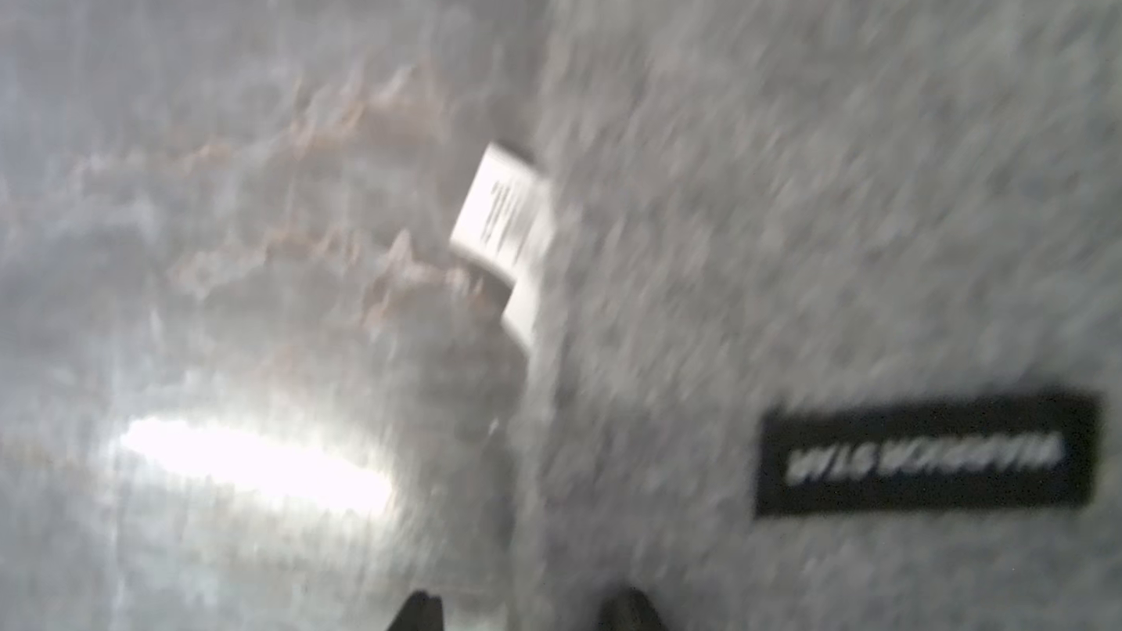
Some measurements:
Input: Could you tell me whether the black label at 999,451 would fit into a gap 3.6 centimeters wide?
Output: yes
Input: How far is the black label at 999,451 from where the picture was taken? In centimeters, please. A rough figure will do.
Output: 8 centimeters
